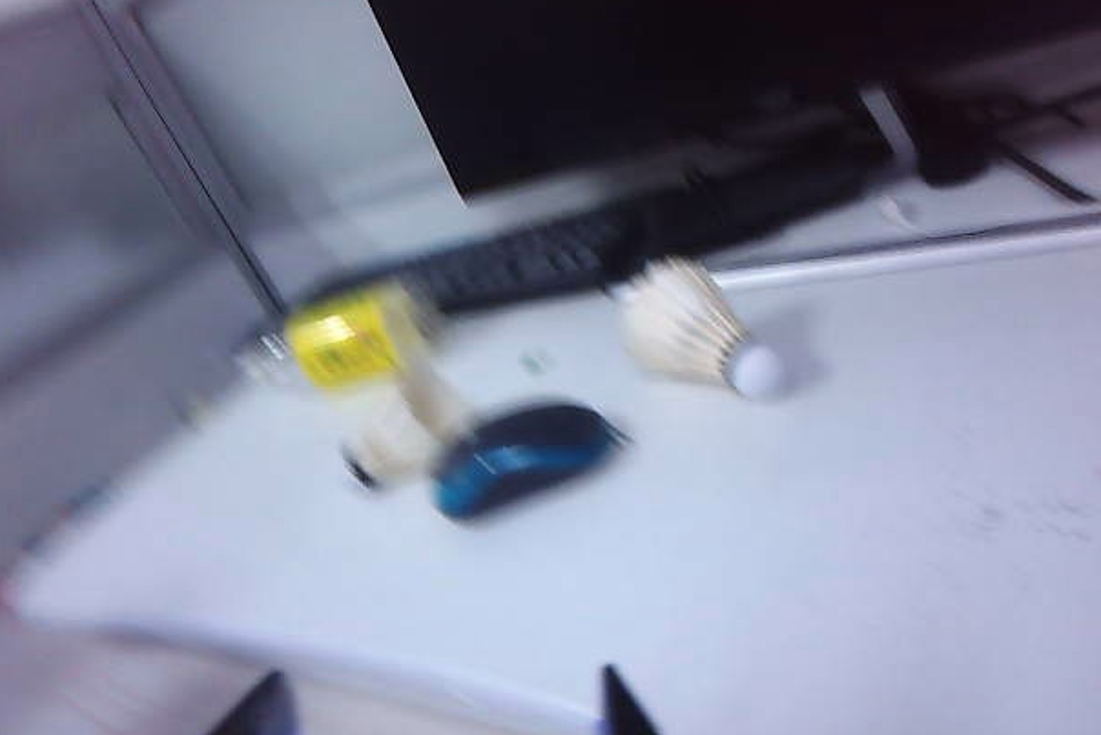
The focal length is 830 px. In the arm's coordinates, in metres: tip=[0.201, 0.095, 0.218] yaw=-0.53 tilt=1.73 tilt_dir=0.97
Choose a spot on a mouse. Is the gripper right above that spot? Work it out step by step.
Mouse: at (527, 449)
Where the gripper would land: below the picture
Error right in the picture: about -0.042 m
Error up in the picture: about 0.280 m
Picture right, in the arm's axes = (cos(yaw), sin(yaw)) = (cos(-0.53), sin(-0.53)) = (0.863, -0.506)
Picture up, in the arm's axes = (-sin(yaw), cos(yaw)) = (0.506, 0.863)
Move = error right * picture right + error up * picture up = -0.042 * (0.863, -0.506) + 0.280 * (0.506, 0.863) = (0.105, 0.263) m
New position = tip + move = (0.201, 0.095) + (0.105, 0.263) = (0.306, 0.358) m
Length of the move = sqrt(0.105^2 + 0.263^2) = 0.283 m
Lined up (within 0.02 m)? 0.283 >= 0.02, so no
